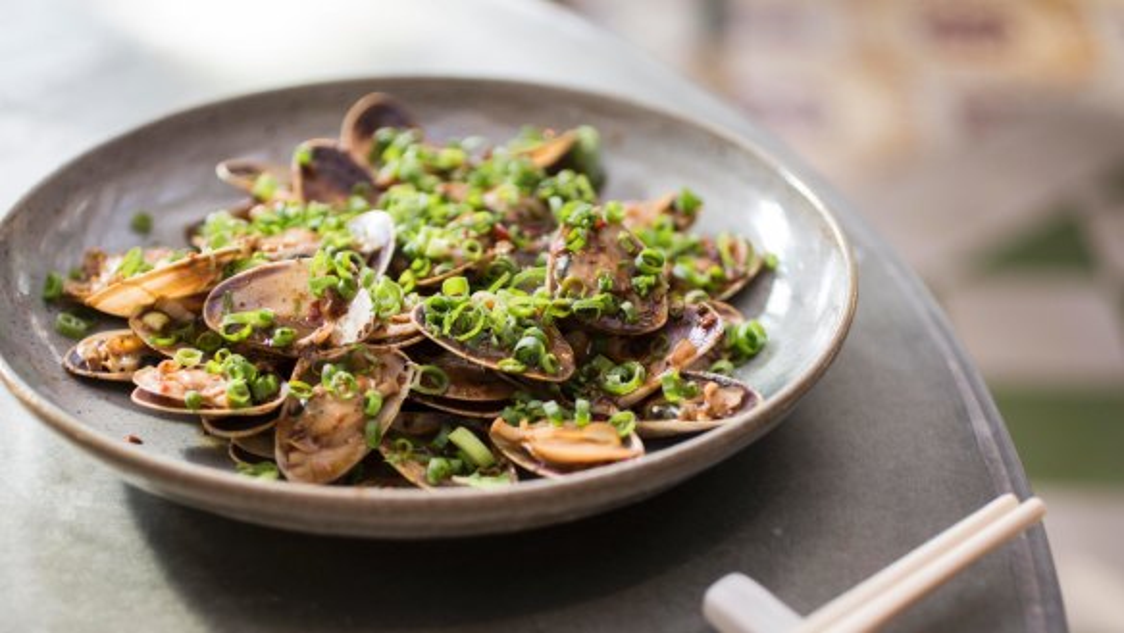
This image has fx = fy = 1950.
### what is distance of the open clam shell at x=497, y=354 to the camera
Tell me briefly.
About 54.2 centimetres from the camera.

### what is distance of the food on plate to the camera
Tell me briefly.
About 54.9 centimetres from the camera.

### what is distance of the spot at pixel x=843, y=480 to the camera
Tell me briefly.
About 56.0 centimetres from the camera.

